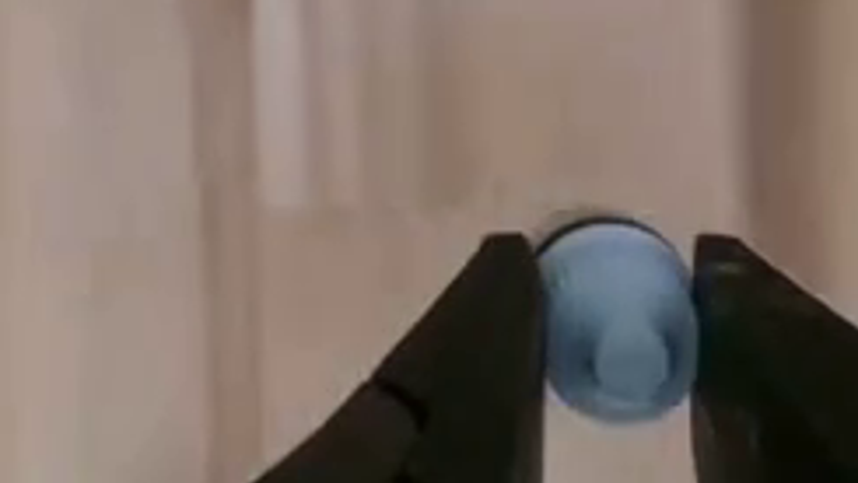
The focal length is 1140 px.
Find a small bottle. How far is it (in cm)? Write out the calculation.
Location: (607, 316)
Edge pixels: (611, 220), (626, 422)
Size in the image = √((626 - 611)² + (422 - 220)²) = 203 px
Real size ≈ 1.9 cm
Distance = focal length · real size / size in the image = 1140 · 1.9 / 203 = 10.7 cm
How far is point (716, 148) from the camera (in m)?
0.207
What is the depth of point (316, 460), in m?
0.065
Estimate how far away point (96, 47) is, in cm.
20.6
